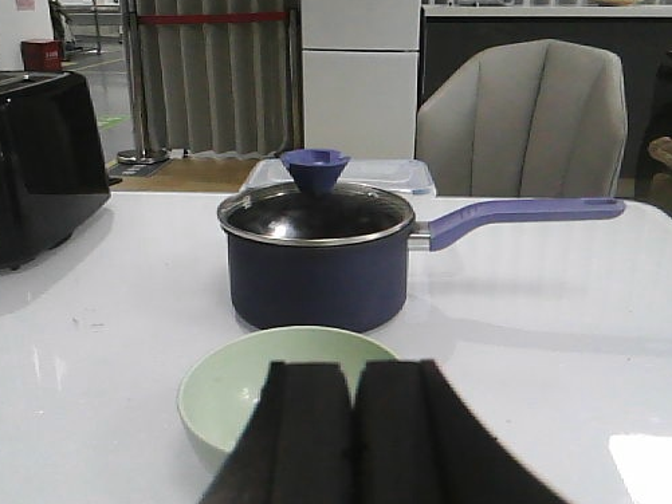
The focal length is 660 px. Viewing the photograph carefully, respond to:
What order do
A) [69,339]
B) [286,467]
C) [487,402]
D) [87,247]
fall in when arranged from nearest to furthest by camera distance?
[286,467], [487,402], [69,339], [87,247]

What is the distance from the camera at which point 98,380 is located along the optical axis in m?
0.518

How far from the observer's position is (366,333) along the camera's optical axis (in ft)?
1.938

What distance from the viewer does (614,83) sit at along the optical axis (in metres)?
1.590

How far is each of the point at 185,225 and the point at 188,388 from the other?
1.583 ft

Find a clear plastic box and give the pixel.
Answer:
(349,174)

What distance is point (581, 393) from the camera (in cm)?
50.5

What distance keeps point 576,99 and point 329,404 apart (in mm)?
1745

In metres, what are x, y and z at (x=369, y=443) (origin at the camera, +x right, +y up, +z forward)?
(0.005, -0.027, 0.094)

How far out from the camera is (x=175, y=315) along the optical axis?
621 millimetres

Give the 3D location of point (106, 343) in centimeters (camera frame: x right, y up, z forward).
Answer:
(-19.6, -7.8, 57.0)

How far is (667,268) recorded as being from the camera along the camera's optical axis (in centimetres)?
73.8

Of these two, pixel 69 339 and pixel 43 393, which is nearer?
pixel 43 393

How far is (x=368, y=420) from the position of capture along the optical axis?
9.9 centimetres

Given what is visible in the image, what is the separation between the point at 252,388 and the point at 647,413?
0.283m

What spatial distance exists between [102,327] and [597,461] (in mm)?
419

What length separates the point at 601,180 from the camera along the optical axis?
61.98 inches

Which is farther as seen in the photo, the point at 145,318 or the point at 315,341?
the point at 145,318

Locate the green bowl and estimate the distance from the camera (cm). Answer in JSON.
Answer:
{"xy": [244, 390], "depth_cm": 45.7}
